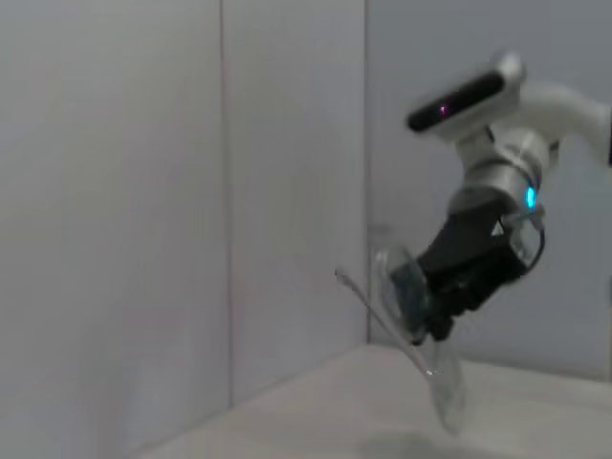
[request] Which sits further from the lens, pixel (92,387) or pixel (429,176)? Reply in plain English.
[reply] Pixel (429,176) is more distant.
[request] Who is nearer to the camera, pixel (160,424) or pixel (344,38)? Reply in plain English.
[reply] It's pixel (160,424).
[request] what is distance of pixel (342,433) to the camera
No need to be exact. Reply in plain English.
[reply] Its depth is about 27 in.
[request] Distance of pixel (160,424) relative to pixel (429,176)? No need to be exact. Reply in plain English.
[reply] Close to 24 in.
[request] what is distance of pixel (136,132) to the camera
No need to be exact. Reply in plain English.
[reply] The depth is 24 in.
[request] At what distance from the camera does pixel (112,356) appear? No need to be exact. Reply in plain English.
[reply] Depth: 23 in.
